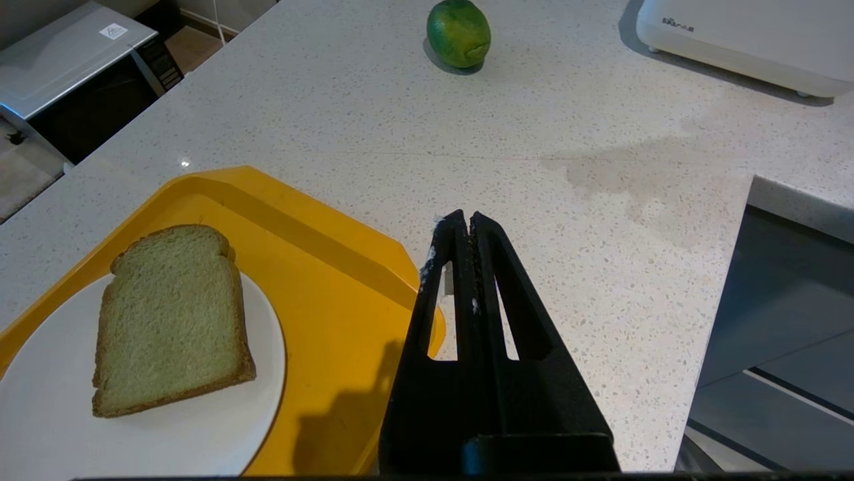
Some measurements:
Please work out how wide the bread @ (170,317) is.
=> About 11cm
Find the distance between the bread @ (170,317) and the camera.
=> About 33cm
